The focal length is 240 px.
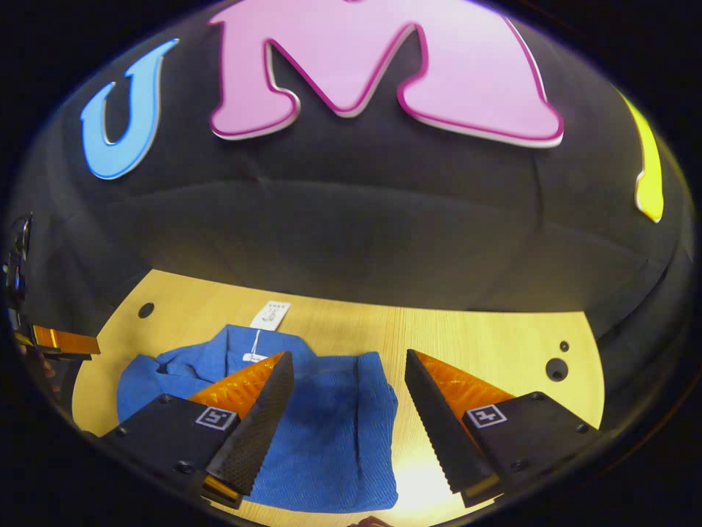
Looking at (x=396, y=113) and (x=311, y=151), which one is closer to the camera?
(x=396, y=113)

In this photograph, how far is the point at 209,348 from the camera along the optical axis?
31.6cm

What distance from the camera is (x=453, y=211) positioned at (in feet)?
0.776

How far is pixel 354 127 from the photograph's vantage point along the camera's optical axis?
0.185m

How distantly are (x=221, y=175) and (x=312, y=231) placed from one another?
150 mm

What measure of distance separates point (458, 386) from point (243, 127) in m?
0.305

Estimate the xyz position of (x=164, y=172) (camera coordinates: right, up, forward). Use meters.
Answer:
(-0.282, 0.162, 0.244)

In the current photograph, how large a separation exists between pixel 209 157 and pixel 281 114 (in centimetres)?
12.0

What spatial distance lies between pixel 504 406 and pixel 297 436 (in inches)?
9.92

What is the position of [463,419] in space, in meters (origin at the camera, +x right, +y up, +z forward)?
(0.045, -0.069, 0.064)

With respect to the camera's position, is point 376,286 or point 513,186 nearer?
point 513,186

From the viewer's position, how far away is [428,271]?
319mm

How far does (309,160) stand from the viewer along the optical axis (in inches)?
8.69

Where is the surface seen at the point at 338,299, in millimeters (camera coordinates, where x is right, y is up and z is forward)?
(-23, -74, 416)

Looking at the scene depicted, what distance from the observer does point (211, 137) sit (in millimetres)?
202

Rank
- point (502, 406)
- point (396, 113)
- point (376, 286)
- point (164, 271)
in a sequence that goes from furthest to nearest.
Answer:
point (164, 271), point (376, 286), point (396, 113), point (502, 406)

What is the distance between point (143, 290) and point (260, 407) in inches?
26.30

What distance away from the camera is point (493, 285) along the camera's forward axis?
0.313 m

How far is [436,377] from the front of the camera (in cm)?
10.4

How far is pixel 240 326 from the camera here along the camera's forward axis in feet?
1.157

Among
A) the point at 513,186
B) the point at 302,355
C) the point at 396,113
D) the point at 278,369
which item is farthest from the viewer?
the point at 302,355

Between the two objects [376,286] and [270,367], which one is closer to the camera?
[270,367]

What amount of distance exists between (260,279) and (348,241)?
217 mm
